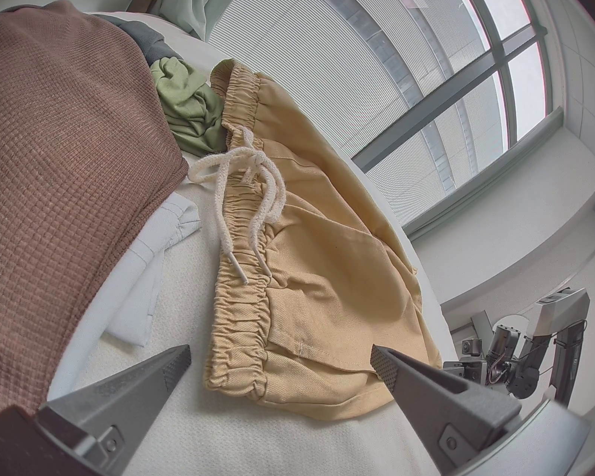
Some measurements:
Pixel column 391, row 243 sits 26.4 cm from the camera.
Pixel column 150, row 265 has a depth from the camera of 7.1 cm.
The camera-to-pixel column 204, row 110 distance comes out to 14.2 cm.
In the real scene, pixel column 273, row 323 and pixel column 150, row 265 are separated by 6.8 cm, point to point.
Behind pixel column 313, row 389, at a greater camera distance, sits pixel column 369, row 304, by 10.2 cm.
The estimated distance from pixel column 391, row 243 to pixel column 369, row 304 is 11.4 cm.
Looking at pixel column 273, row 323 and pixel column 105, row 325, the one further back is pixel column 273, row 323.
